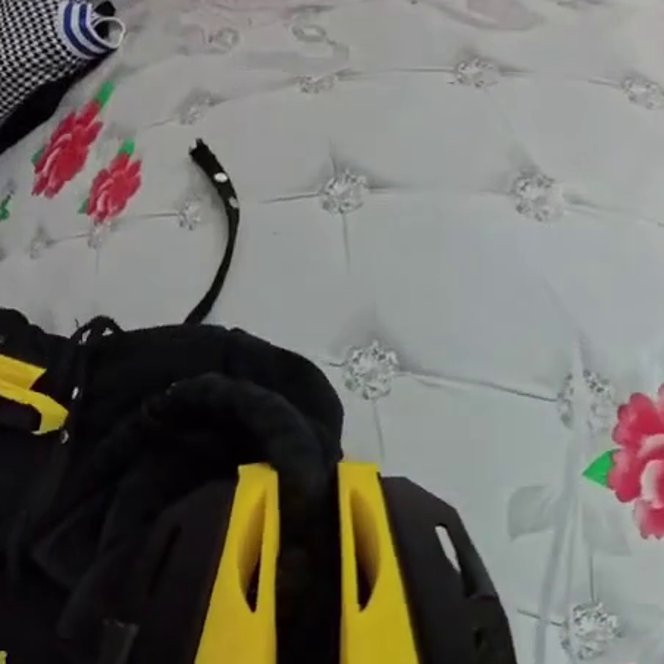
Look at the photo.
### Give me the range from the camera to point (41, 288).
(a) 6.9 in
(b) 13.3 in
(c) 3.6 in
(b)

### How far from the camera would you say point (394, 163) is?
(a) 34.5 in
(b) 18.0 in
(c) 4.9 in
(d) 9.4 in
(d)

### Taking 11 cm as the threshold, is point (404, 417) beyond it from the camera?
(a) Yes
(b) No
(a)

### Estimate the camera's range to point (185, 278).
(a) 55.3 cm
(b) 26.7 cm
(b)

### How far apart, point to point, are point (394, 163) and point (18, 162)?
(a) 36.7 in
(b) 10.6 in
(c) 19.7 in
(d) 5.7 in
(c)

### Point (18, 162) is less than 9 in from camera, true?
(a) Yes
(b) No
(b)

